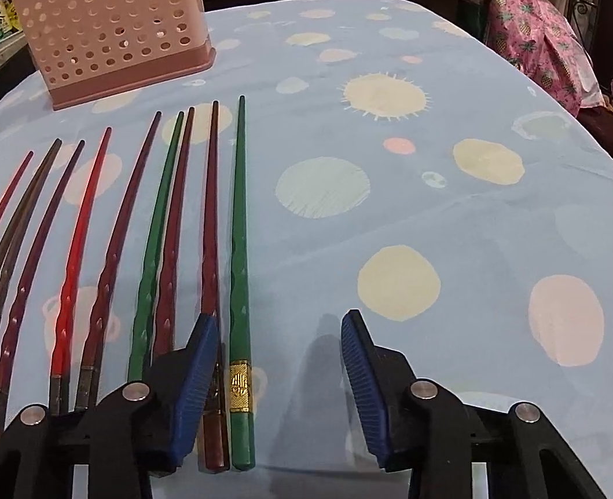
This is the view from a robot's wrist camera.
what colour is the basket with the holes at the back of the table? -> The basket is pink.
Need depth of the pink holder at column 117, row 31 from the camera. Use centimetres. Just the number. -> 24.8
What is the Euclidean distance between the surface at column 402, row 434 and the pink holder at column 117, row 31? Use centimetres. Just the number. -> 35.3
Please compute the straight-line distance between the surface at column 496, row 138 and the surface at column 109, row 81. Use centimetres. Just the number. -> 33.9
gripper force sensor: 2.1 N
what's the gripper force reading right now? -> 2.1 N
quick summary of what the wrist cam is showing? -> A row of chopsticks lies on a spotted tablecloth in front of the gripper's two dark fingers, with a perforated plastic basket behind them.
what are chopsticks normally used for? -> They're used for picking up and eating food.
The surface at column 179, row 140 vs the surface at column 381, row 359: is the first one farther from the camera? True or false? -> True
